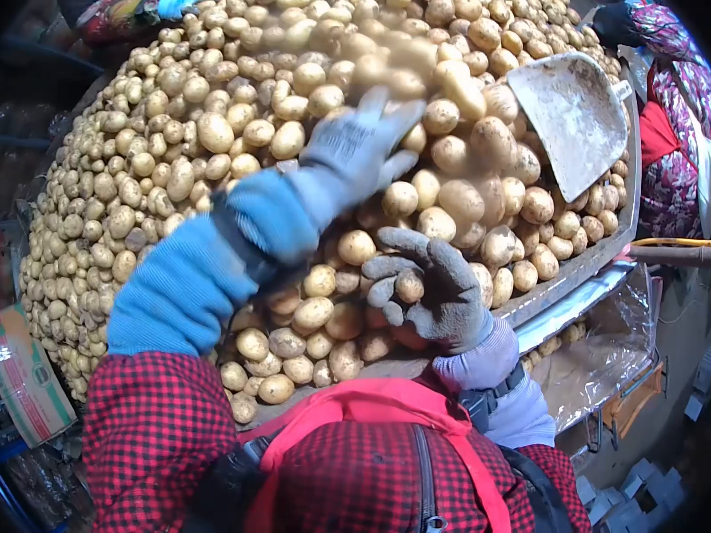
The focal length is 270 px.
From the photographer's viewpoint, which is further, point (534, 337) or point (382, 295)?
point (534, 337)

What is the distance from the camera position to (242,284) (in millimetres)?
224

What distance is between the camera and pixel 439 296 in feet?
0.893

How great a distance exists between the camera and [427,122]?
0.262m

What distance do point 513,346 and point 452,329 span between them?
0.287 feet

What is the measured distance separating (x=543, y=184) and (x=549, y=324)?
220 mm

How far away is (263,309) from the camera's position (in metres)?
0.363

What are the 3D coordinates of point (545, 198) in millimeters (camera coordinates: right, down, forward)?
(253, -92, 292)

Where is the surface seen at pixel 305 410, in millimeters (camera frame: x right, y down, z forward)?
(-37, 109, 183)

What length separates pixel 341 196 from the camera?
9.63 inches

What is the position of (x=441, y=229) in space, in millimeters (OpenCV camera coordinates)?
(92, -40, 279)

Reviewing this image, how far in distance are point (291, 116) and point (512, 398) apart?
1.529 feet

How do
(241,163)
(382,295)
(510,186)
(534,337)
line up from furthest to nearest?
(534,337)
(241,163)
(510,186)
(382,295)

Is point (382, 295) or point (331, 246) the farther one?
point (331, 246)

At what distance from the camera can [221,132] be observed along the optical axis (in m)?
0.313

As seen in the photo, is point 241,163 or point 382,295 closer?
point 382,295

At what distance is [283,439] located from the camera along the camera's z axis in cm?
16.7

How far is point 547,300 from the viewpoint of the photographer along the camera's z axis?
332mm

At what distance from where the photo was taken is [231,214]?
0.701 feet

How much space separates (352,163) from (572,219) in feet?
1.172

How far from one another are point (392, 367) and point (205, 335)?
0.248 m

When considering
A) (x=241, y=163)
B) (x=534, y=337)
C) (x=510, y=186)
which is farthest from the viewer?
(x=534, y=337)

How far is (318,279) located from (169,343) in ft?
0.645
